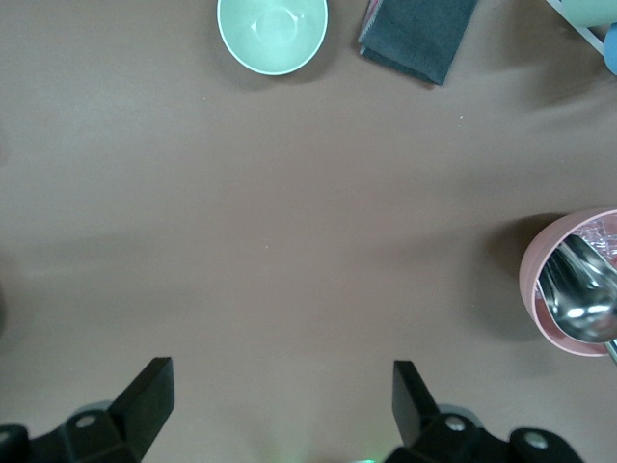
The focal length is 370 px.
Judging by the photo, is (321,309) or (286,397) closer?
(321,309)

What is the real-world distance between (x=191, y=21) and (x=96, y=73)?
13.7 centimetres

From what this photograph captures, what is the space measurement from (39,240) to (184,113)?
27.9 centimetres

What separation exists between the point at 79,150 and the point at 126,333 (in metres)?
0.271

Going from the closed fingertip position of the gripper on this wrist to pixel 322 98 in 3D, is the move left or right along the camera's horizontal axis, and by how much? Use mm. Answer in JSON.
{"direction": "right", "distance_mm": 26}

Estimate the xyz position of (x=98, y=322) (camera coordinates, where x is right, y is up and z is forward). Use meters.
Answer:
(-0.318, -0.134, 0.555)

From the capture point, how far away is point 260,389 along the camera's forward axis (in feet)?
1.933

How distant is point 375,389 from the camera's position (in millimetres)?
592

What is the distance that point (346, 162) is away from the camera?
1.630 feet

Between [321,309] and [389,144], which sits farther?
[321,309]

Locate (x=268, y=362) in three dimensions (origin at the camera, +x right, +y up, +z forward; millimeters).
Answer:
(-66, -200, 576)

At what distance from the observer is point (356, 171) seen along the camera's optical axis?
500 mm

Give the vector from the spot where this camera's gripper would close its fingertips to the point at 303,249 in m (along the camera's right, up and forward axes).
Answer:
(0.000, 0.037, 0.365)

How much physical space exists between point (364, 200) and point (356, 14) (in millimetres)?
229

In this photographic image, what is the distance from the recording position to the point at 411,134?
488mm

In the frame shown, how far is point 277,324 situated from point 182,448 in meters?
0.282

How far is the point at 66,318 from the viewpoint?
0.553 meters

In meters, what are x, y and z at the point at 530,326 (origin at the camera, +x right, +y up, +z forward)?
(0.336, -0.143, 0.566)

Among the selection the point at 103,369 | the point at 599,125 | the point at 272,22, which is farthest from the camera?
the point at 103,369

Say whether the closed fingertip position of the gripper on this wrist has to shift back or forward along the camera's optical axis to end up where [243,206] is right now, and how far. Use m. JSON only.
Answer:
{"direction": "forward", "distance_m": 0.347}

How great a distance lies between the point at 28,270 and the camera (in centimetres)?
53.2

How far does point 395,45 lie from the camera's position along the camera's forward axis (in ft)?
1.445

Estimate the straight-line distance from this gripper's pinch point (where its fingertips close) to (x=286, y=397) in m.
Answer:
0.477

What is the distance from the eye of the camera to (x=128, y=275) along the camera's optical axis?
1.757 ft

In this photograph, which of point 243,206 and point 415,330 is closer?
point 243,206

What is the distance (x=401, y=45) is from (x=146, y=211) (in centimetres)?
39.3

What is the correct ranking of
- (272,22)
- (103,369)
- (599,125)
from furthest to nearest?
1. (103,369)
2. (599,125)
3. (272,22)
